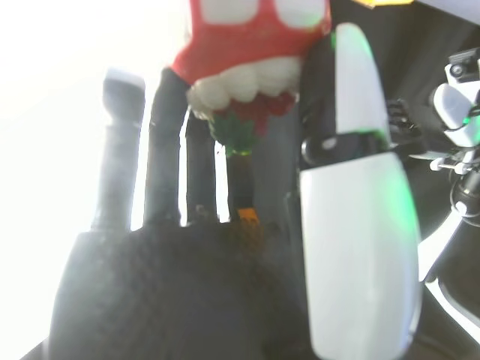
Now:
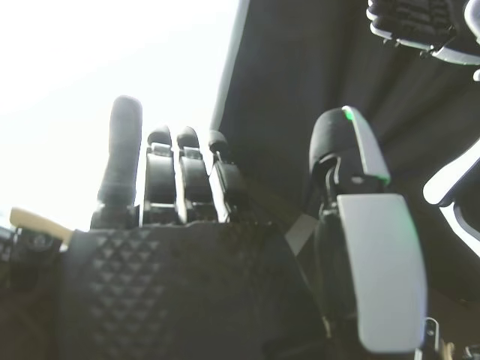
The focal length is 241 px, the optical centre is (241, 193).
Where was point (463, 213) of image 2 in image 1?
[449, 290]
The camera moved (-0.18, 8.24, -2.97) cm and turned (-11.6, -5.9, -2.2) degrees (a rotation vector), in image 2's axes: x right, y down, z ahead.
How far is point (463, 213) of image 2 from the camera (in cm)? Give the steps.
In image 1: (449, 290)
Lens distortion: too large to triangulate
Depth ≈ 50.8 cm
